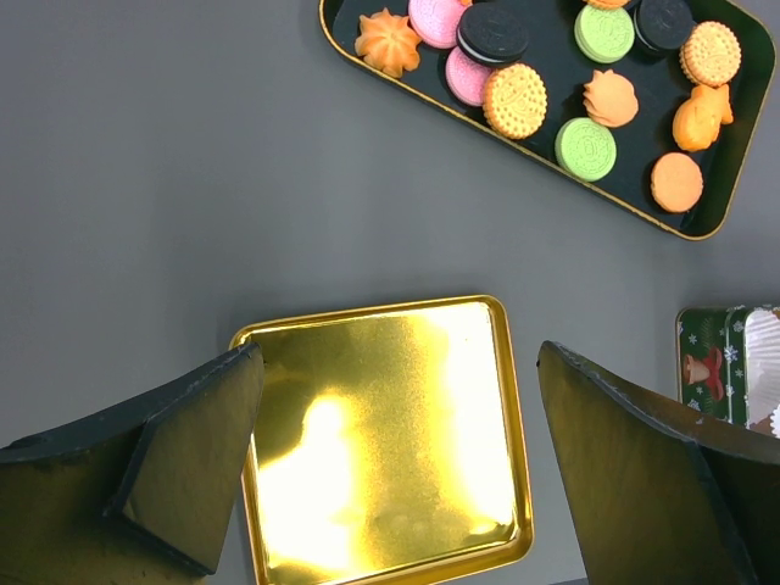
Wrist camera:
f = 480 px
In the image, the black cookie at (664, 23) is, relative to the shallow gold tin at (385, 472), on the right.
Vertical direction in the photo, the shallow gold tin at (385, 472) to the black cookie: up.
